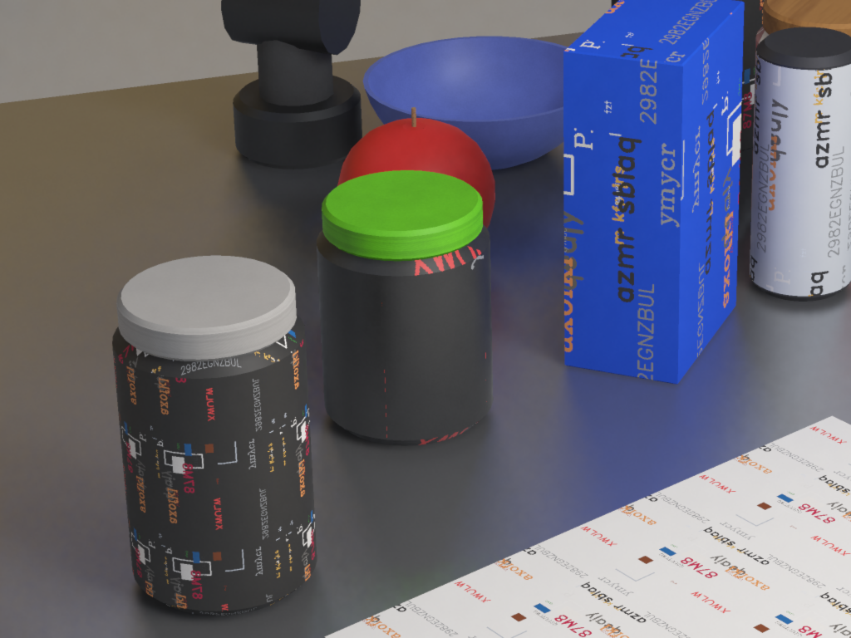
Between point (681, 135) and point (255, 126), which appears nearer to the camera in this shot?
point (681, 135)

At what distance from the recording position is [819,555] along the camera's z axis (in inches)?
44.69

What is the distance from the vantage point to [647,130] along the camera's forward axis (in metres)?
1.230

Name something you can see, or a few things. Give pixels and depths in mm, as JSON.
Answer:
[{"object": "bowl", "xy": [478, 92], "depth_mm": 1597}]

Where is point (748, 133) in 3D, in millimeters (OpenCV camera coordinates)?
(189, -109, 1543)

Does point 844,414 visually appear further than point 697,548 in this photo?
Yes

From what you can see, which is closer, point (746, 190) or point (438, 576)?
point (438, 576)

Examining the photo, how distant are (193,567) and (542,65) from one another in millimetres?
586

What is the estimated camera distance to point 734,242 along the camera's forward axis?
133.6 centimetres

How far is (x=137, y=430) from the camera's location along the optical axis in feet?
3.524

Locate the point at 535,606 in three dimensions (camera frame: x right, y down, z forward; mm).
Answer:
(46, 121, 1104)

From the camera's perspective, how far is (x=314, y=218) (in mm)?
1475

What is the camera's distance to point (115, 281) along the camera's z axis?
1407mm

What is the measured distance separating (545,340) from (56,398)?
9.70 inches

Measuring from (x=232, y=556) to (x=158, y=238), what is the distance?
40.1 centimetres

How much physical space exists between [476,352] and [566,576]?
142mm

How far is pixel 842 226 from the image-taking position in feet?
4.415

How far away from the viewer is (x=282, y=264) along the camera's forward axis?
142.0cm
